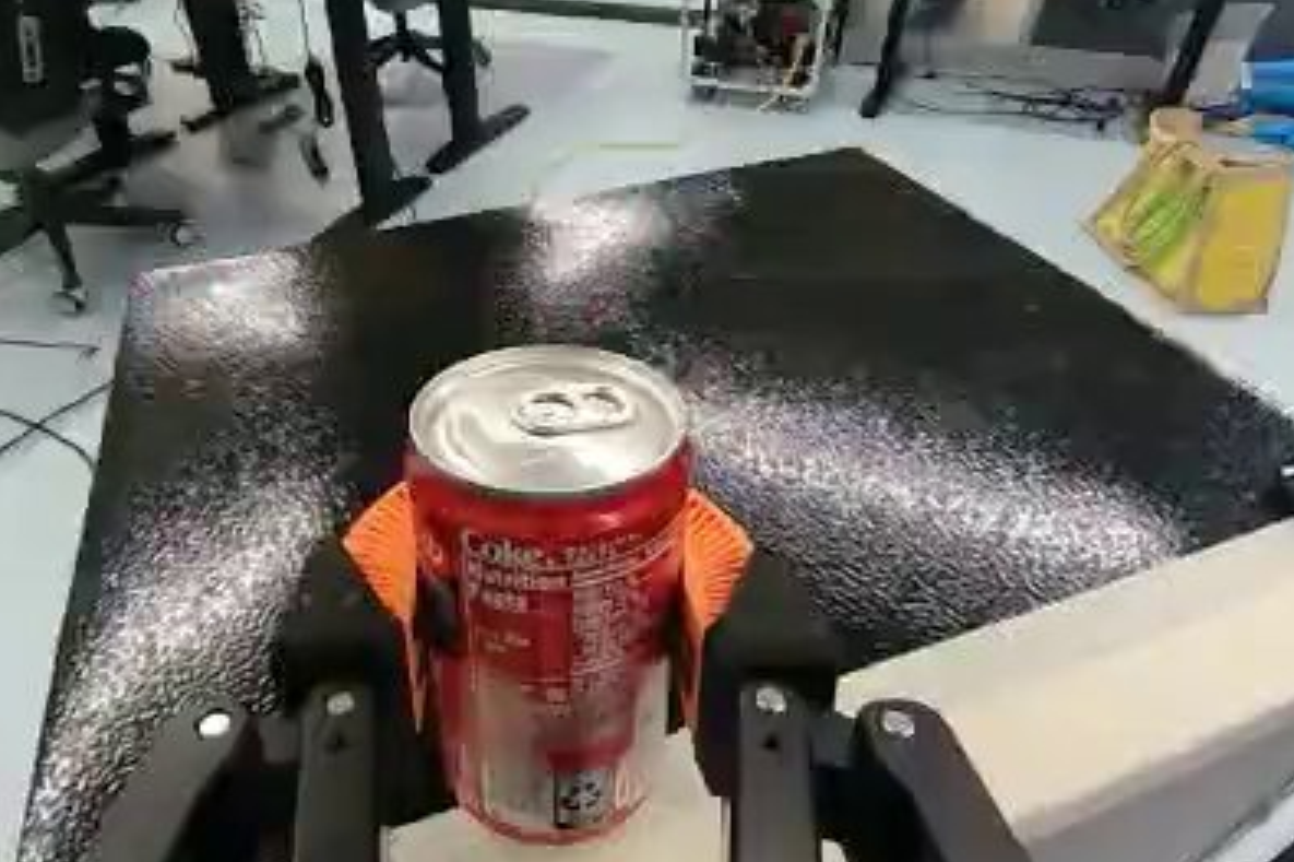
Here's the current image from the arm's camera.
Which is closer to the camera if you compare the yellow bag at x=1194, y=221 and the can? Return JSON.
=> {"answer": "can"}
